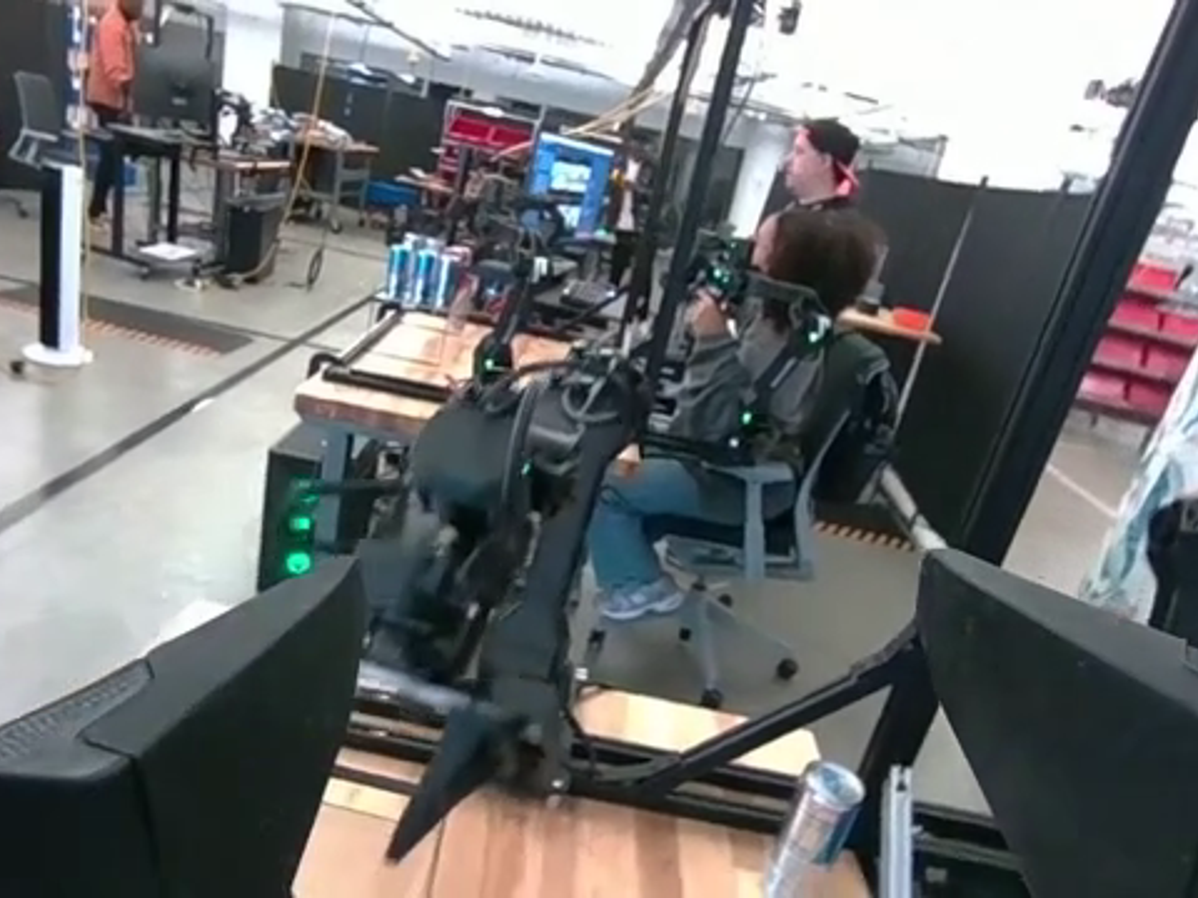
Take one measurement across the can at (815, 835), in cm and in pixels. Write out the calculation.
Real size ≈ 5.1 cm
Endpoints: (785, 823), (841, 845)
Apparent size = √((841 − 785)² + (845 − 823)²) = 60 px
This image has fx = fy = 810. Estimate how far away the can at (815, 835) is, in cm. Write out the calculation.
Distance = focal length × real size ÷ apparent size = 810 × 5.1 ÷ 60 = 68.8 cm
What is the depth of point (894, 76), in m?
4.697
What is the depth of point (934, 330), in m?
3.987
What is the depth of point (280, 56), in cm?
514.3
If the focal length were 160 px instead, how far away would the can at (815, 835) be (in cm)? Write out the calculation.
Distance = focal length × real size ÷ apparent size = 160 × 5.1 ÷ 60 = 13.6 cm
